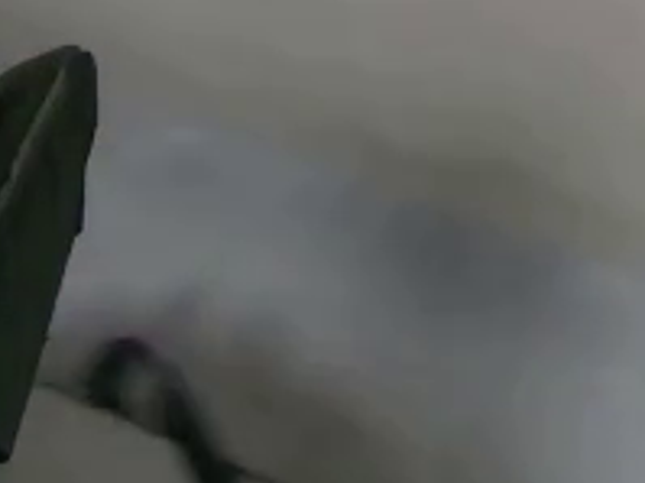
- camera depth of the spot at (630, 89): 0.591 m
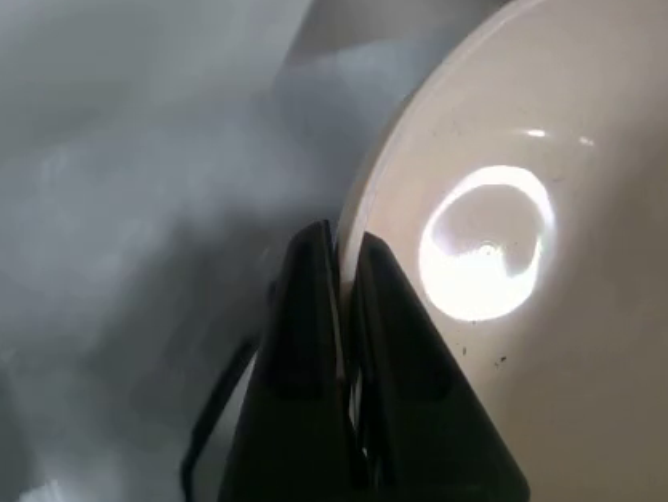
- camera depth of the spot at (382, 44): 0.753 m
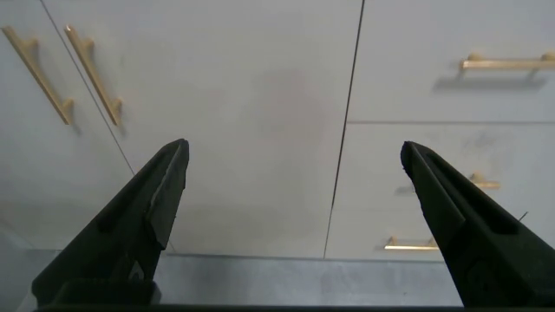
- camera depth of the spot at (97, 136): 0.562 m
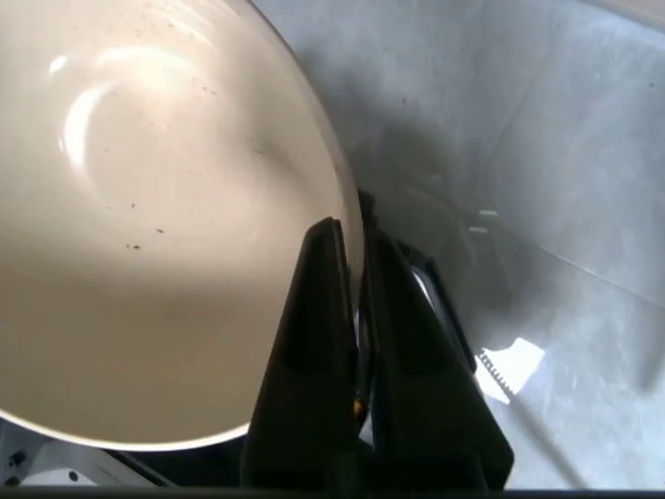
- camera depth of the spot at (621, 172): 0.548 m
